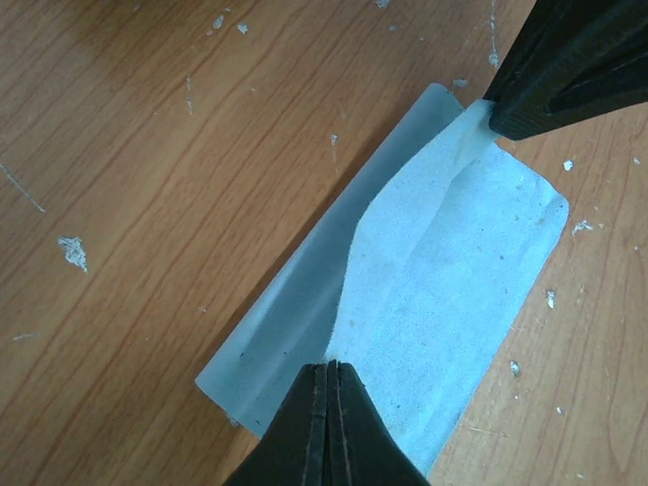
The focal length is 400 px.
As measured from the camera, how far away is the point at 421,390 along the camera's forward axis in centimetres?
13.0

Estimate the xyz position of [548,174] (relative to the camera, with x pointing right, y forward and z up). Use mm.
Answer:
(92, 158, 28)

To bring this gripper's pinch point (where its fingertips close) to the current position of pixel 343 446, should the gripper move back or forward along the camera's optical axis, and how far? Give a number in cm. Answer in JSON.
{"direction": "back", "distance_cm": 3.5}

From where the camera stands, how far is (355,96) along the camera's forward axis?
0.497 feet

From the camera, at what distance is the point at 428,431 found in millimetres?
128

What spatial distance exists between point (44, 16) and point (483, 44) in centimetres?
16.9

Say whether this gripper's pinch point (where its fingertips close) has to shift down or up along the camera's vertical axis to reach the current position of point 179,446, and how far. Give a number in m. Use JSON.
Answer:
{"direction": "down", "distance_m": 0.025}

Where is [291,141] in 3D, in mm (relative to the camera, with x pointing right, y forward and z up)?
(-11, 143, 37)

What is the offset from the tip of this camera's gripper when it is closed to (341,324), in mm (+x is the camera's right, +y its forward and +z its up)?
(5, 30, 9)

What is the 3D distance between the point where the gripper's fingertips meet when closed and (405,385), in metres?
0.05

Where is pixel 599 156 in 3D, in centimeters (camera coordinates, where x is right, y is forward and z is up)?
(11.7, 16.5, 3.7)

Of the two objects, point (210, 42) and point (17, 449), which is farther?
point (210, 42)

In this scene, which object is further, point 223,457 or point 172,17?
point 172,17

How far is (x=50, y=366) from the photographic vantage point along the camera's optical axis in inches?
4.56

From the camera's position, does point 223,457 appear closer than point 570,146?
Yes

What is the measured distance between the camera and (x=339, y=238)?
138 millimetres

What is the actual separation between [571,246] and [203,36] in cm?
16.2

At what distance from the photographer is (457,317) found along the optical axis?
0.452 feet

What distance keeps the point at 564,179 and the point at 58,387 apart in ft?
0.64

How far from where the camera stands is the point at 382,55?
157 millimetres

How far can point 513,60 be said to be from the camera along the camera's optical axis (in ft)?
0.38

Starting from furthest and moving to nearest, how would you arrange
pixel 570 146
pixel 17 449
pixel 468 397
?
1. pixel 570 146
2. pixel 468 397
3. pixel 17 449

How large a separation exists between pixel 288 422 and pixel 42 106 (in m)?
0.13

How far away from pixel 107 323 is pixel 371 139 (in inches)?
4.30

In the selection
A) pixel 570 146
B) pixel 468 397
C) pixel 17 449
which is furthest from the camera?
pixel 570 146

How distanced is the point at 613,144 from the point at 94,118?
0.20 m

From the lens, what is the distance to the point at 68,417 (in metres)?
0.11
